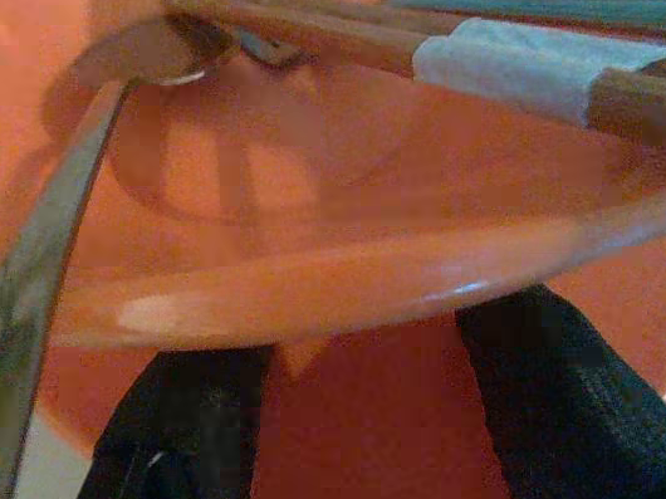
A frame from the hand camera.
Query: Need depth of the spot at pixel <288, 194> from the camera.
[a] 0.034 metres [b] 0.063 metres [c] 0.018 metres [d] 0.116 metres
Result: d
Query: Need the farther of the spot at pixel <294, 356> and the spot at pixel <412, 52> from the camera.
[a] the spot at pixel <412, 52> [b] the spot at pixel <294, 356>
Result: b
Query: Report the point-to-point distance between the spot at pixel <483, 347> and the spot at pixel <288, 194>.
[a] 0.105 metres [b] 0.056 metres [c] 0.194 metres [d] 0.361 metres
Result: b
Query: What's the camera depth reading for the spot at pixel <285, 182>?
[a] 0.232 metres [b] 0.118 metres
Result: b
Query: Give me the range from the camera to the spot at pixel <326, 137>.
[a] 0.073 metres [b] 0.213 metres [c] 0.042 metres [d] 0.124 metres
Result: d
